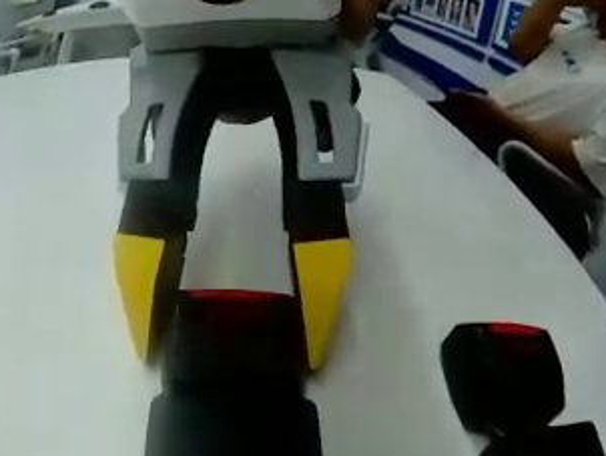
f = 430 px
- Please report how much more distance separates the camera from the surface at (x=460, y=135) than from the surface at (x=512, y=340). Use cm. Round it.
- About 32 cm
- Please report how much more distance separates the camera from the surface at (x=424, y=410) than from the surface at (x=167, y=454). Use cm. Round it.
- About 6 cm
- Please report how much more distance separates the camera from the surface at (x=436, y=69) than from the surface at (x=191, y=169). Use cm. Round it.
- About 212 cm
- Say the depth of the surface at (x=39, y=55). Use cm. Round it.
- About 194 cm
